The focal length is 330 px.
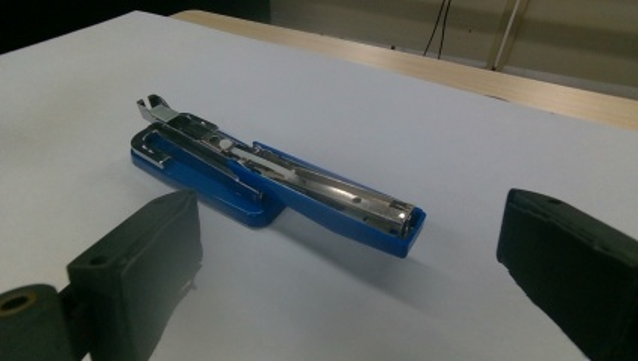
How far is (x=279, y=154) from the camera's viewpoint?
195mm

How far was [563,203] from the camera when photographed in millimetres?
79

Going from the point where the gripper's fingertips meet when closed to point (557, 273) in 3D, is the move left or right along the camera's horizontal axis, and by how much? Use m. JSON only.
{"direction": "right", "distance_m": 0.045}

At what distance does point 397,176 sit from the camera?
22.4 cm

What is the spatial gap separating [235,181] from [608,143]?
0.268 meters

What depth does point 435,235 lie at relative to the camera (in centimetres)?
18.8

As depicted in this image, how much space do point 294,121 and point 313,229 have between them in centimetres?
11.7

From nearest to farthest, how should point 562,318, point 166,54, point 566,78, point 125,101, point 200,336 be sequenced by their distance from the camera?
point 562,318 → point 200,336 → point 125,101 → point 166,54 → point 566,78

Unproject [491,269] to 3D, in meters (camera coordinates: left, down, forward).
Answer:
(-0.090, 0.047, 0.170)

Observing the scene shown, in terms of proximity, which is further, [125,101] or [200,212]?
[125,101]

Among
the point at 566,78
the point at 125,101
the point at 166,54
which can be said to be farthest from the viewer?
the point at 566,78

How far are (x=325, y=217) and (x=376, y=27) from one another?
142.3 centimetres

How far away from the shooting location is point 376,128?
0.869ft

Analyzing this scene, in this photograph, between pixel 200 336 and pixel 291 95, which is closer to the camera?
pixel 200 336

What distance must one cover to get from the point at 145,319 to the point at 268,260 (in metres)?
0.117

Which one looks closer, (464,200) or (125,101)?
(464,200)

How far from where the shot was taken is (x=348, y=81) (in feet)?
1.061

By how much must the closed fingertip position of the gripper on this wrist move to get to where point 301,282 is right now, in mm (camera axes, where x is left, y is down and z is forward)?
(18, 46, 57)

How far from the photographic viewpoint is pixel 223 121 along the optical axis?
282 mm

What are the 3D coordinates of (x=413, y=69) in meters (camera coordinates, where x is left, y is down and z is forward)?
(-0.112, -0.131, 0.387)

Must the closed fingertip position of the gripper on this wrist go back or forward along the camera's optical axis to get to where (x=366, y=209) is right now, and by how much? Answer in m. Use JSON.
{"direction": "forward", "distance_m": 0.042}

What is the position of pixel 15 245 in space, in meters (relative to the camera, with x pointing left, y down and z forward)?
(0.180, 0.039, 0.193)

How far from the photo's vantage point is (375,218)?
0.152 m

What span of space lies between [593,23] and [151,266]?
1.469m

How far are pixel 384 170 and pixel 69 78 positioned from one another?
35.6 centimetres

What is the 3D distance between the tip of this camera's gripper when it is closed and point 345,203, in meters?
0.048

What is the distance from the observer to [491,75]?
0.369 m
